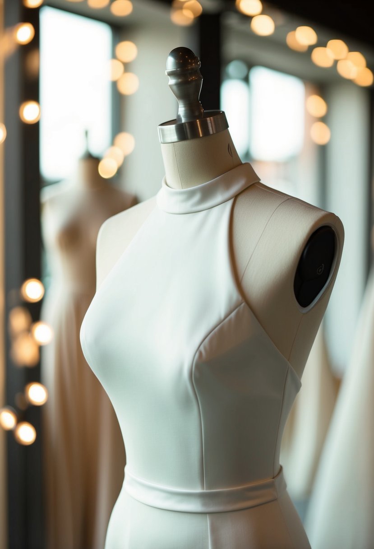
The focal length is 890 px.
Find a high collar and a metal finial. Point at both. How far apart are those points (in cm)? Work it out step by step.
High collar: at (206, 191), depth ≈ 129.6 cm
Metal finial: at (188, 101), depth ≈ 128.0 cm
Gap in the image plane ≈ 13.1 cm
Depth gap = 129.6 - 128.0 = 1.6 cm
Straight-line distance = √(gap in the image plane² + depth gap²) = √(13.1² + 1.6²) = 13.2 cm
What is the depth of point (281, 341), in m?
1.238
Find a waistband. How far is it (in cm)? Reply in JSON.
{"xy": [204, 496], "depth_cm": 123.6}
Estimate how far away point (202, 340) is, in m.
1.204
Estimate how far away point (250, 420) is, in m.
1.237
